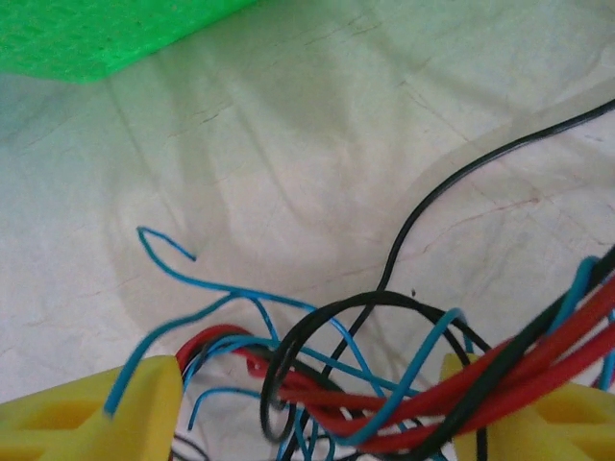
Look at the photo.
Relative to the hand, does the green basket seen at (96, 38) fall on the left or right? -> left
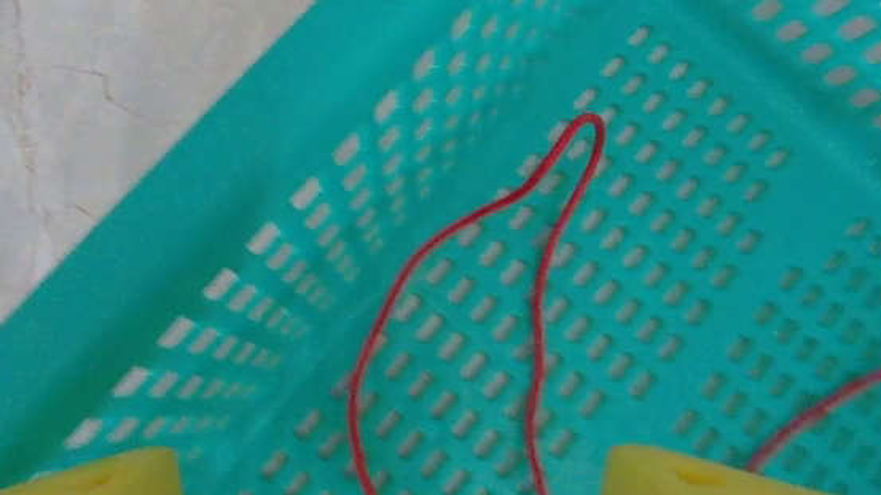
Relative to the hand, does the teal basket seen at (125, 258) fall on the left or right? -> left
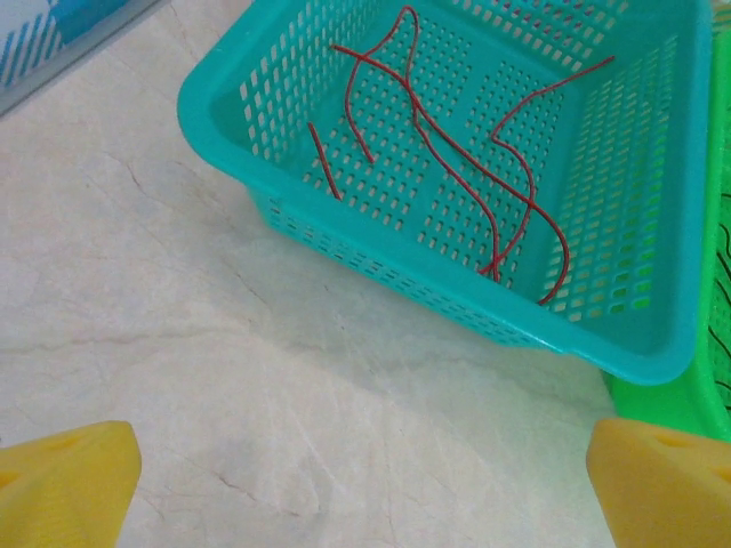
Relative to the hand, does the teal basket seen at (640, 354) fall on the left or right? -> right
